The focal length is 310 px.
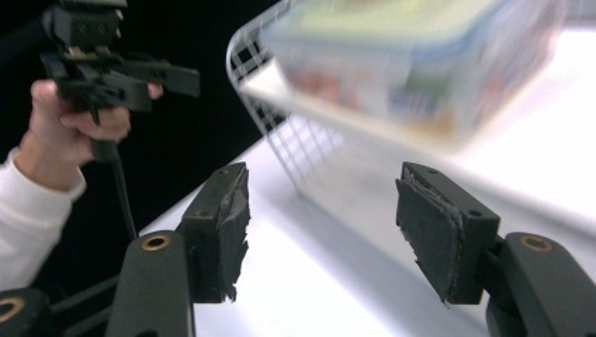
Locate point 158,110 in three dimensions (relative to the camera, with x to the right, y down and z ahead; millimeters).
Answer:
(-497, -212, 1090)

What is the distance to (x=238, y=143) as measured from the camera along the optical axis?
1.321 m

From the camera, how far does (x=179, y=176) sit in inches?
48.75

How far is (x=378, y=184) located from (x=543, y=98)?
0.260 metres

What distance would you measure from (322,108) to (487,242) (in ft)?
0.649

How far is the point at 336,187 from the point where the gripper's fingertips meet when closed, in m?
0.351

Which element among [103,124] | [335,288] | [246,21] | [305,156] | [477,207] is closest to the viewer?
[477,207]

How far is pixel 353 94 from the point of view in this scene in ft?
0.704

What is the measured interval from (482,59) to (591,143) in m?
0.066

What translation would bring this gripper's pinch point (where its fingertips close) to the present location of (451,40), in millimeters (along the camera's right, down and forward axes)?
(61, -66, 23)

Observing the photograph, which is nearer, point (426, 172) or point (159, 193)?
point (426, 172)

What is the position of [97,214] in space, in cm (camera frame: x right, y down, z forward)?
(-73.3, 16.5, 111.5)

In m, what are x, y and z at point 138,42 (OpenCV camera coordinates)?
(-0.521, -0.418, 0.998)

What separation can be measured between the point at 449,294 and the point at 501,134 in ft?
0.434

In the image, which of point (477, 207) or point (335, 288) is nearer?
point (477, 207)

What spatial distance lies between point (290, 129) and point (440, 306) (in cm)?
42.4

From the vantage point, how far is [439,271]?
0.079 m

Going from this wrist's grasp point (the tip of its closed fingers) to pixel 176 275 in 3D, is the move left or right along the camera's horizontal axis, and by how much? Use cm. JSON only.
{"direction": "left", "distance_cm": 3.2}

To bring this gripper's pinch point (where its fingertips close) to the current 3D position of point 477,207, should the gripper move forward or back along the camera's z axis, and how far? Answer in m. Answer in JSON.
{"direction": "back", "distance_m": 0.039}

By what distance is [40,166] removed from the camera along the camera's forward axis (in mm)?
345

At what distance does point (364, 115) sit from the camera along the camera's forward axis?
22.1 cm

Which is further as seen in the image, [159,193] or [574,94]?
[159,193]

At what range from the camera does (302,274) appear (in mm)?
394

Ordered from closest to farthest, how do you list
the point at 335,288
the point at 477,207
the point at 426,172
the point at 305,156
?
the point at 477,207, the point at 426,172, the point at 335,288, the point at 305,156

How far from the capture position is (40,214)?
362mm

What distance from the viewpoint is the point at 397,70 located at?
164mm

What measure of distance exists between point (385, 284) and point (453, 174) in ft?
0.702
